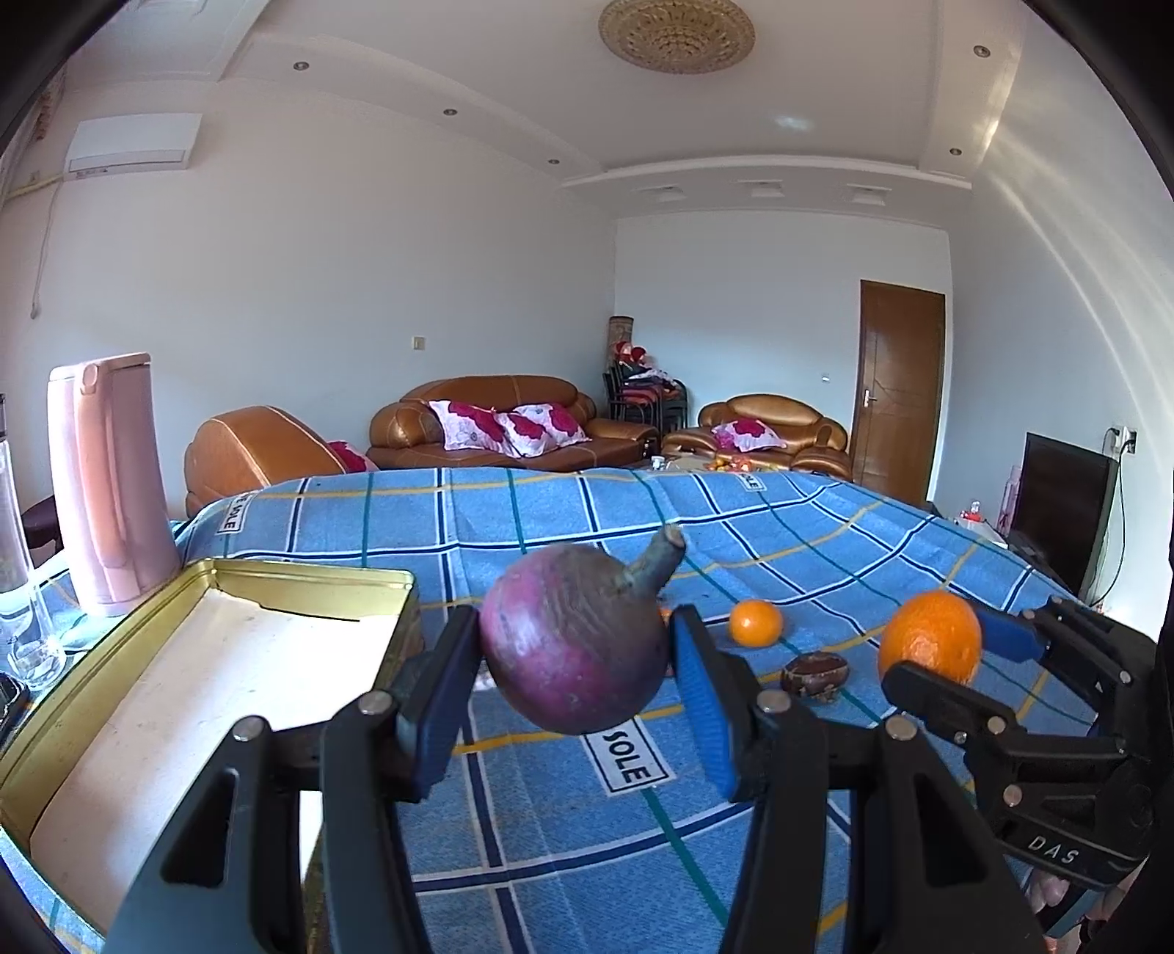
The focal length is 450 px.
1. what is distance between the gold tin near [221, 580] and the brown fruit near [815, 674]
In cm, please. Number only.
43.3
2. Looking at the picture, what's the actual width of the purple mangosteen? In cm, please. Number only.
4.5
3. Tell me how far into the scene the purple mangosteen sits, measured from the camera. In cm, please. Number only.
9.6
